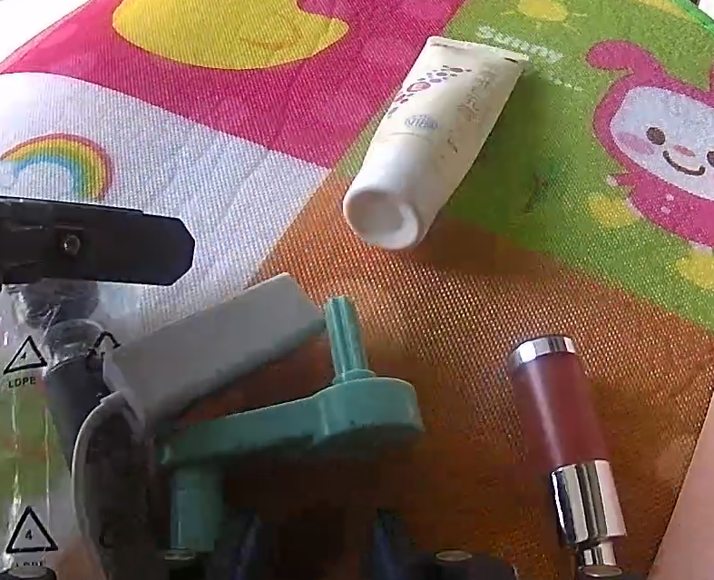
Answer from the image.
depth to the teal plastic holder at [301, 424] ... 162mm.
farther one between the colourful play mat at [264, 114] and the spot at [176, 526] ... The colourful play mat at [264, 114].
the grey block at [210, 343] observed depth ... 176mm.
